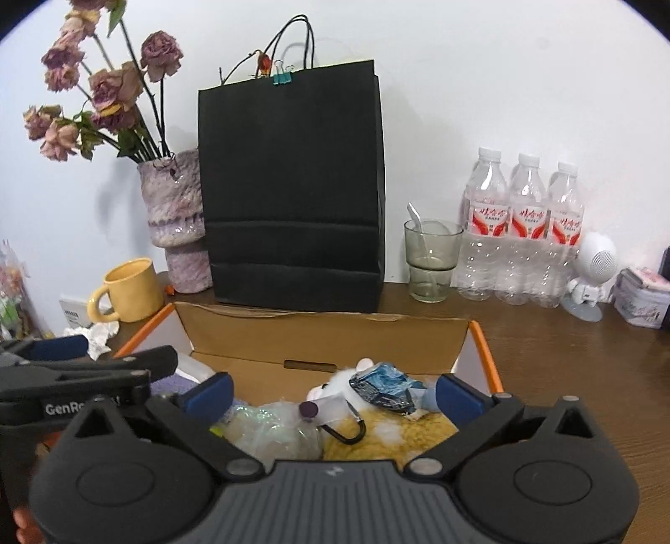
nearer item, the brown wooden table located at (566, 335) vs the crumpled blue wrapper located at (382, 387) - the crumpled blue wrapper
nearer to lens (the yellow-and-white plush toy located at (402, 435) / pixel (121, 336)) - the yellow-and-white plush toy located at (402, 435)
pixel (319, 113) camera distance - 32.1 cm
